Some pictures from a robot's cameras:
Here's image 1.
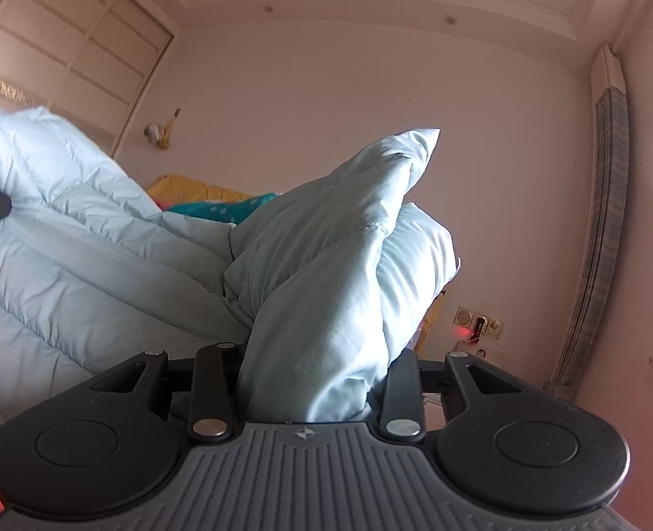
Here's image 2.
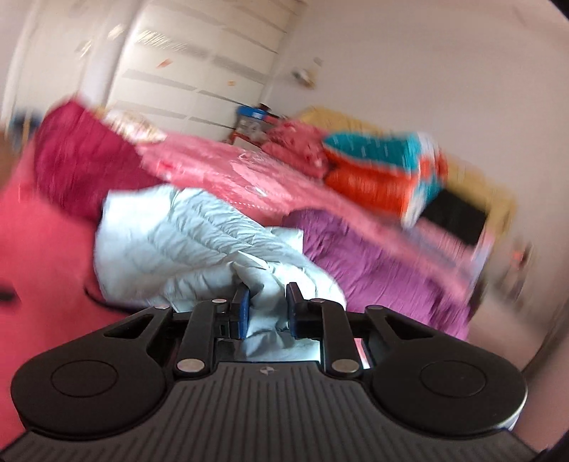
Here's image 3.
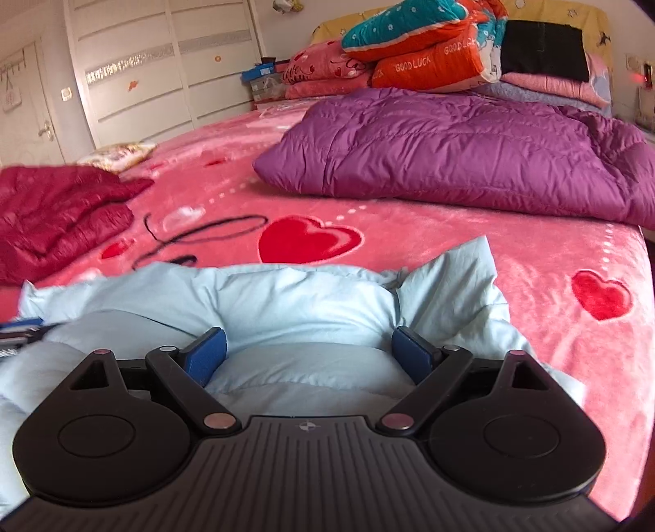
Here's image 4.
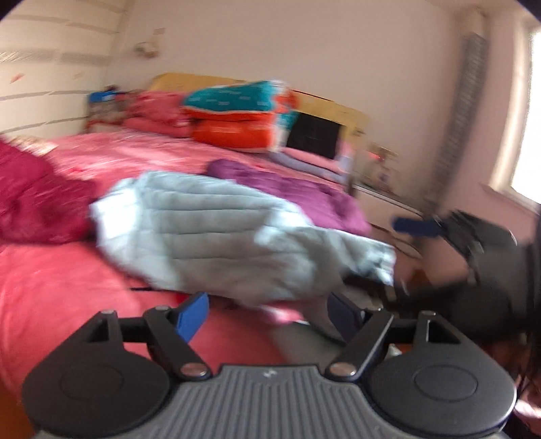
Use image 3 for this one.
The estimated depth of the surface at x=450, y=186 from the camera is 28 cm.
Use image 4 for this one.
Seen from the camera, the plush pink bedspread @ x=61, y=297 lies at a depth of 26 cm.
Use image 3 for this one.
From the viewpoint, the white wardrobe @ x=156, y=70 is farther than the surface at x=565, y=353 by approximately 162 cm.
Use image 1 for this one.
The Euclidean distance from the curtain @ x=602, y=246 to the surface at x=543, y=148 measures 61 cm.
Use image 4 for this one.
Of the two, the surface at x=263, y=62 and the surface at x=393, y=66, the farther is the surface at x=263, y=62.
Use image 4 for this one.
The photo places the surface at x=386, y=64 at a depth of 147 cm.
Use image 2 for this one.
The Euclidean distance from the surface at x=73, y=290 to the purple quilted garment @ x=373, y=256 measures 57 cm.
